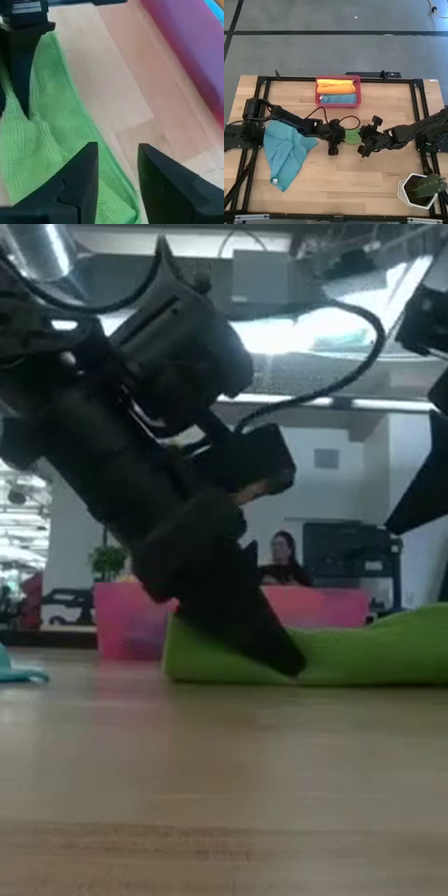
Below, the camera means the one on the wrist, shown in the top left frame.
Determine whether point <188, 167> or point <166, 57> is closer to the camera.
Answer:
point <188, 167>
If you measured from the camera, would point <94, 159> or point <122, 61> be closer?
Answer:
point <94, 159>
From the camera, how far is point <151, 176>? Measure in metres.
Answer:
0.087 m
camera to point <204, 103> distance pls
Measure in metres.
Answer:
0.273 m
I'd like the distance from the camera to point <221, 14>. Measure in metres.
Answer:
0.302 m
